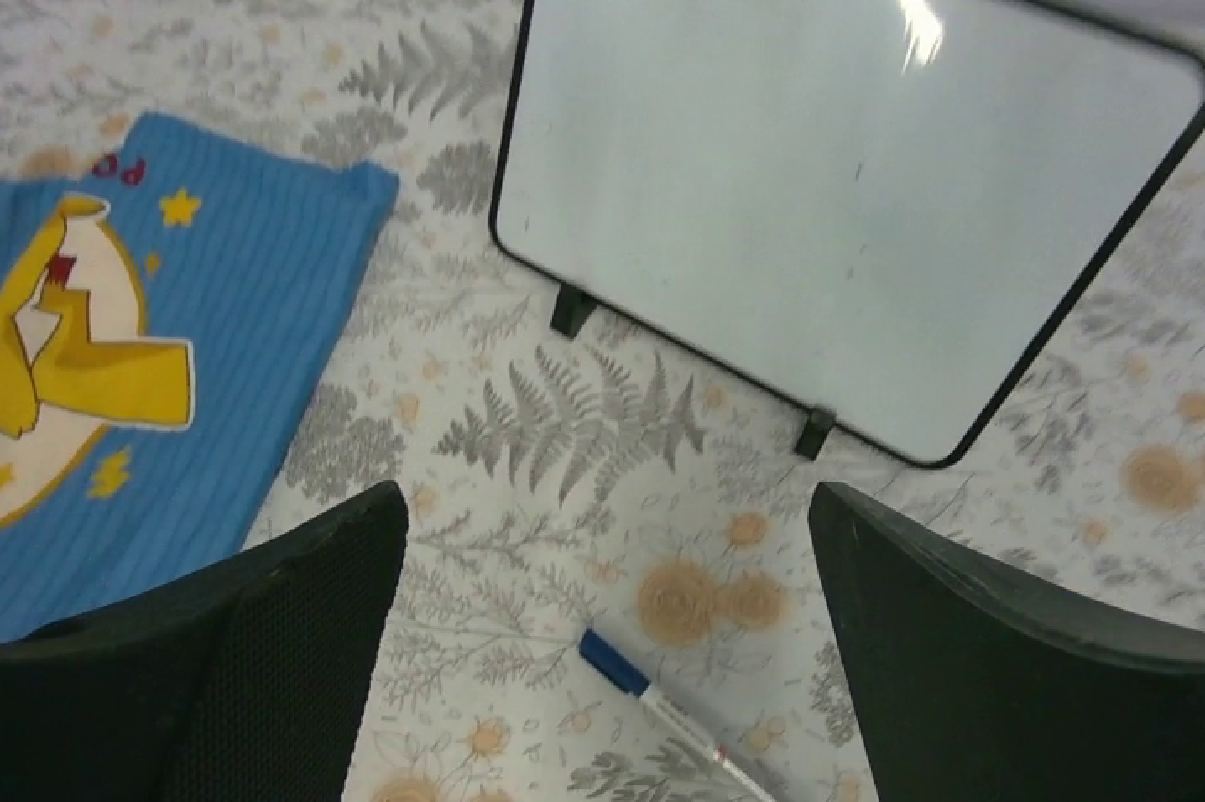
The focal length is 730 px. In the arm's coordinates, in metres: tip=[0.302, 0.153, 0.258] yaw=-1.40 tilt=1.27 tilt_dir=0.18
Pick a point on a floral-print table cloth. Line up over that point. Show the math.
Floral-print table cloth: pixel (599, 473)
Spot straight below the gripper: (638, 626)
Offset right in the image ≈ -0.021 m
Offset up in the image ≈ 0.085 m
Image right, in the arm's axes = (cos(yaw), sin(yaw)) = (cos(-1.40), sin(-1.40)) = (0.170, -0.985)
Image up, in the arm's axes = (-sin(yaw), cos(yaw)) = (0.985, 0.170)
Move = offset right × image right + offset up × image up = -0.021 × (0.170, -0.985) + 0.085 × (0.985, 0.170) = (0.080, 0.035) m
New position = tip + move = (0.302, 0.153) + (0.080, 0.035) = (0.382, 0.188) m
Length of the move = √(0.080² + 0.035²) = 0.087 m
Lined up before moving (within 0.02 m)? 0.087 ≥ 0.02, so no
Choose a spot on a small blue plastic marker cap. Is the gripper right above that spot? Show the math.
Small blue plastic marker cap: pixel (599, 655)
Spot straight below the gripper: (638, 626)
Offset right in the image ≈ -0.020 m
Offset up in the image ≈ -0.015 m
Image right, in the arm's axes = (cos(yaw), sin(yaw)) = (cos(-1.40), sin(-1.40)) = (0.170, -0.985)
Image up, in the arm's axes = (-sin(yaw), cos(yaw)) = (0.985, 0.170)
Move = offset right × image right + offset up × image up = -0.020 × (0.170, -0.985) + (-0.015) × (0.985, 0.170) = (-0.018, 0.017) m
New position = tip + move = (0.302, 0.153) + (-0.018, 0.017) = (0.284, 0.170) m
Length of the move = √((-0.018)² + 0.017²) = 0.025 m
Lined up (within 0.02 m)? 0.025 ≥ 0.02, so no
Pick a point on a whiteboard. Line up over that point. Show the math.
Whiteboard: pixel (836, 180)
Spot straight below the gripper: (638, 626)
Offset right in the image ≈ 0.098 m
Offset up in the image ≈ 0.184 m
Image right, in the arm's axes = (cos(yaw), sin(yaw)) = (cos(-1.40), sin(-1.40)) = (0.170, -0.985)
Image up, in the arm's axes = (-sin(yaw), cos(yaw)) = (0.985, 0.170)
Move = offset right × image right + offset up × image up = 0.098 × (0.170, -0.985) + 0.184 × (0.985, 0.170) = (0.198, -0.065) m
New position = tip + move = (0.302, 0.153) + (0.198, -0.065) = (0.500, 0.088) m
Length of the move = √(0.198² + (-0.065)²) = 0.208 m
Lined up before moving (within 0.02 m)? 0.208 ≥ 0.02, so no
